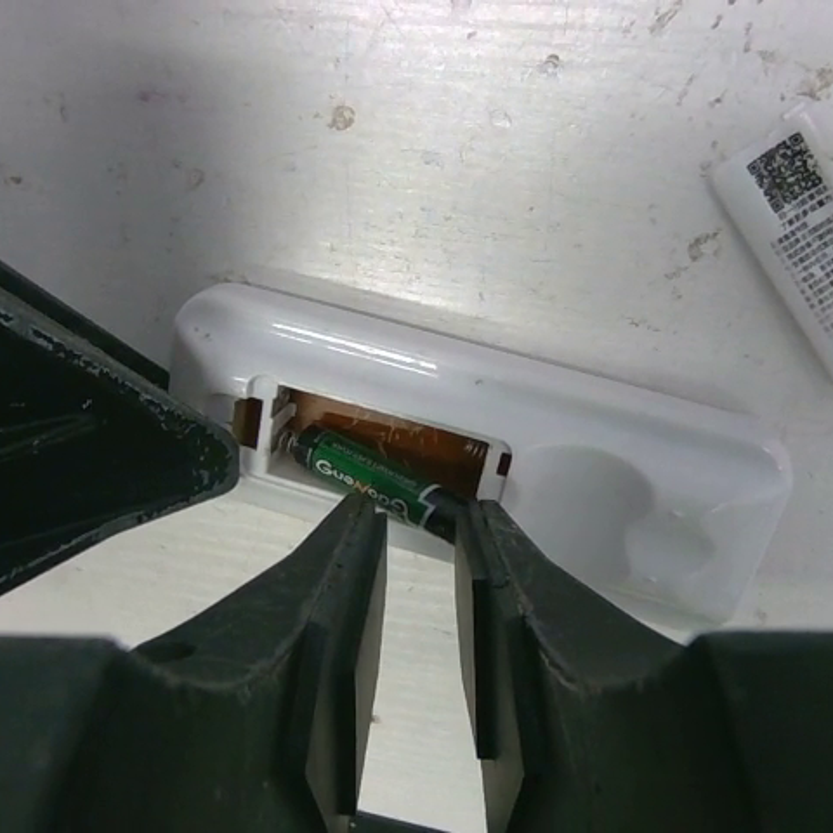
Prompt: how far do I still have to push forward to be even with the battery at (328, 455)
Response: 14 mm

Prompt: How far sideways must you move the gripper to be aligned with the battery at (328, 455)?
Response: 19 mm to the left

